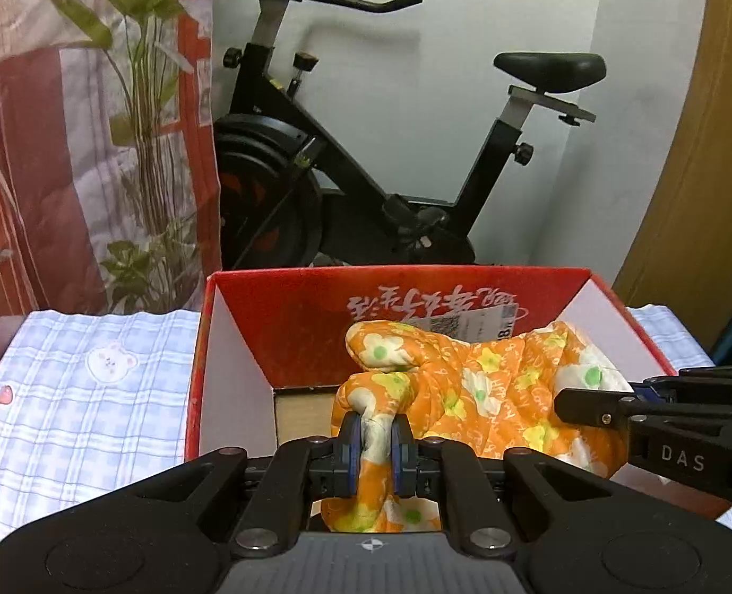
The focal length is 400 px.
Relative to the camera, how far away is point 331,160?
89.6cm

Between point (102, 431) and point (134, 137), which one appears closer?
point (102, 431)

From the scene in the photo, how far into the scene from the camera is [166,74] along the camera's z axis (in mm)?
556

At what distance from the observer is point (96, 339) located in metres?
0.358

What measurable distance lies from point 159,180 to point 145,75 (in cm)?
20.3

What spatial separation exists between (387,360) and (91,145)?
53.7 cm

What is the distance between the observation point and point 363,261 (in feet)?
3.483

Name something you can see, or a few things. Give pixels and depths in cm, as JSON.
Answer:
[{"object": "soft orange flowered cloth", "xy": [488, 388], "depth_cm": 19.3}, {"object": "glossy red cardboard box", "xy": [297, 308], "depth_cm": 26.9}, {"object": "checked counter", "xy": [79, 393], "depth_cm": 29.9}]

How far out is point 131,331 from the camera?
14.80 inches

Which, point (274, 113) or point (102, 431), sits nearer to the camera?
point (102, 431)

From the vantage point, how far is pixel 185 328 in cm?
38.6

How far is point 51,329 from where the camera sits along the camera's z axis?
0.356 meters

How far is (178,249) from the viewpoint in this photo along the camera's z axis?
744 mm

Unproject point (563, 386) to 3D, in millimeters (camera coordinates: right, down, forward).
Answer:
(101, 44, 181)

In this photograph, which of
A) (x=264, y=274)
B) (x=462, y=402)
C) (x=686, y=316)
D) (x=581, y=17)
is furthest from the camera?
(x=581, y=17)

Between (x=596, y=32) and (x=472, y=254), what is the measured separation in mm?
767

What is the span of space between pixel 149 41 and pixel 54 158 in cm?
25.8

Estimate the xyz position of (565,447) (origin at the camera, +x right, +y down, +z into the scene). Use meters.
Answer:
(0.098, 0.072, 0.166)
